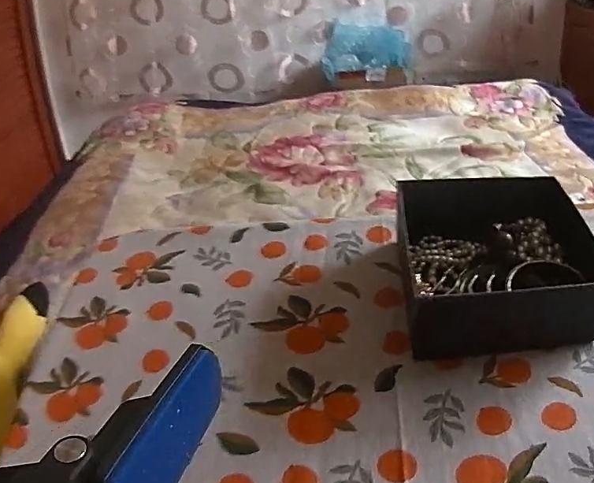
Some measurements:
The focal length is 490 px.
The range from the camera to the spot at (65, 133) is 215.5 cm.
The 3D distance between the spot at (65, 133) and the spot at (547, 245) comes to 232.2 cm.
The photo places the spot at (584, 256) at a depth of 28.5 cm.
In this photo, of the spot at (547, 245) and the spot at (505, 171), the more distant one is the spot at (505, 171).
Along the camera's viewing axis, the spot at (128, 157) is 119.8 cm out.
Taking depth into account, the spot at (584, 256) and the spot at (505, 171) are 80.1 cm apart.
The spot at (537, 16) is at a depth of 186.3 cm.
